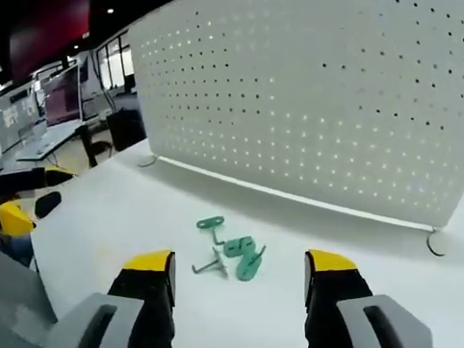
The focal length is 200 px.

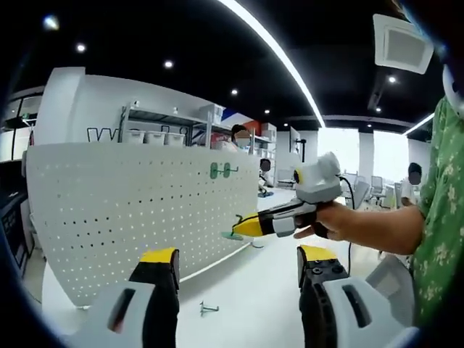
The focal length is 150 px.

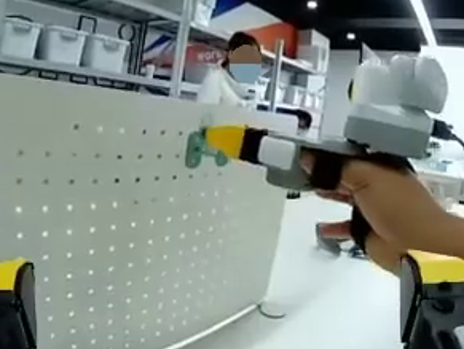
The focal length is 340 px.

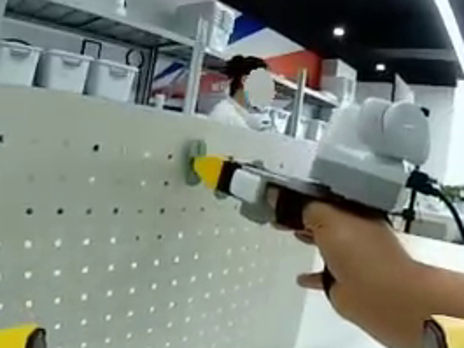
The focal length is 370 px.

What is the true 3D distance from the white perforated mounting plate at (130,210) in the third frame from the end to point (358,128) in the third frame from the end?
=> 261.5 inches
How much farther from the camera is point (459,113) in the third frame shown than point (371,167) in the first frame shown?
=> 181.9 inches
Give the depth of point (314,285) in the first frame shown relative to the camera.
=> 2.9 inches
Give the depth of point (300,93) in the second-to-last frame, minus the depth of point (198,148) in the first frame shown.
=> 154.2 inches
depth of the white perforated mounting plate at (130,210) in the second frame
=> 9.8 inches
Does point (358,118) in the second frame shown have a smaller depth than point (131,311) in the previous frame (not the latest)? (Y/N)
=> N
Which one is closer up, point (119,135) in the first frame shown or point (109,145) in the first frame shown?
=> point (119,135) in the first frame shown
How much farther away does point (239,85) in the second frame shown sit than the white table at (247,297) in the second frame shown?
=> 110.7 inches
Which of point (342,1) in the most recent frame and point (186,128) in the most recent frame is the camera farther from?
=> point (342,1) in the most recent frame
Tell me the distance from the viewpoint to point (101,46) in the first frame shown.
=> 174.2 inches
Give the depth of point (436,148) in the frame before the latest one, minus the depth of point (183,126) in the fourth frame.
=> 126.6 inches
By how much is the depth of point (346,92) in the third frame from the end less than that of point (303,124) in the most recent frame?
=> 66.3 inches
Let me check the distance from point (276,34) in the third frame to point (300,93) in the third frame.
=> 42.7 inches
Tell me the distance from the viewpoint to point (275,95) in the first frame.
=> 10.9 inches
